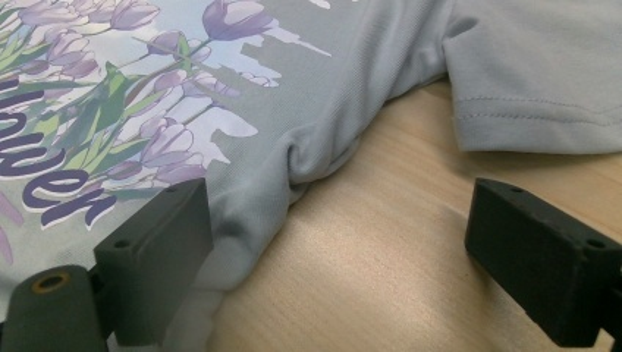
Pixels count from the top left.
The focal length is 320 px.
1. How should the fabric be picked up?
Pinch a raised fold gently
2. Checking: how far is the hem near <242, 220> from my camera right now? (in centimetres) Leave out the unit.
10.4
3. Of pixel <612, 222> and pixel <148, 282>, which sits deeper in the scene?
pixel <612, 222>
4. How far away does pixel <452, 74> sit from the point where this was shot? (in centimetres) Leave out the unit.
12.9
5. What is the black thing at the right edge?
A gripper finger
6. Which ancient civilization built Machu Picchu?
The Inca built Machu Picchu in the 15th century.
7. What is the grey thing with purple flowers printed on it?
A T-shirt
